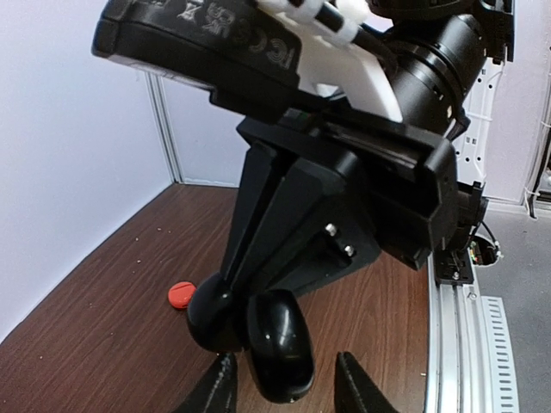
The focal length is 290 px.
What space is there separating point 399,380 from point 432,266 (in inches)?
8.82

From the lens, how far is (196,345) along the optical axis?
37.1 cm

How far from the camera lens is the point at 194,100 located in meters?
0.736

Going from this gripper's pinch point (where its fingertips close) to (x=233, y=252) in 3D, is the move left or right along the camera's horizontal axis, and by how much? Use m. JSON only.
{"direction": "left", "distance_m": 0.021}

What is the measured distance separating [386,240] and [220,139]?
72.6cm

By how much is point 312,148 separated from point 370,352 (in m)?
0.326

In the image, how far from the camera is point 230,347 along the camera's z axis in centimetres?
9.6

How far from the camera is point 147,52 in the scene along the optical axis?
4.9 centimetres

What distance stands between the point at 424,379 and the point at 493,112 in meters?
0.558

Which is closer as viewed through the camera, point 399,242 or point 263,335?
point 263,335

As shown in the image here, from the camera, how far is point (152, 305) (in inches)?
17.39

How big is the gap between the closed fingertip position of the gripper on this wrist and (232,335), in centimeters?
2.2

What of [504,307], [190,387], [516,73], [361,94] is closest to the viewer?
[361,94]

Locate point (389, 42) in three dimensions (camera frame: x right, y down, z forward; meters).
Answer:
(0.052, -0.084, 0.117)

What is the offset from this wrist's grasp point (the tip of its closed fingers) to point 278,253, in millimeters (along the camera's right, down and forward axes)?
(-3, -39, 9)

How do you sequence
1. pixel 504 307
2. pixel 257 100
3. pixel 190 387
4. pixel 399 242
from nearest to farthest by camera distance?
1. pixel 257 100
2. pixel 399 242
3. pixel 190 387
4. pixel 504 307

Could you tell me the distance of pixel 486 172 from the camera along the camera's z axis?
57.3cm

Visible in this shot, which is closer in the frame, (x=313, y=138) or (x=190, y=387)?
(x=313, y=138)

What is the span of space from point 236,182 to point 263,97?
2.582 feet

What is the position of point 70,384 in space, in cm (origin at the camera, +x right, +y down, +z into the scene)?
(-32.0, 25.4, 30.2)

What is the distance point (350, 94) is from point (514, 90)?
0.629 meters

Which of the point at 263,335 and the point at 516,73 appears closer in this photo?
the point at 263,335

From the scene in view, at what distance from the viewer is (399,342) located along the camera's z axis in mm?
342

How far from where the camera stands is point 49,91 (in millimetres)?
447

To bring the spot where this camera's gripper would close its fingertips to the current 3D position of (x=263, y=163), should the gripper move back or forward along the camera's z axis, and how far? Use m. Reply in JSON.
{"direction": "forward", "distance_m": 0.024}

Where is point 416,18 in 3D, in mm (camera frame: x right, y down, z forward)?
(59, -86, 98)

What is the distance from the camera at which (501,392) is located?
0.793ft
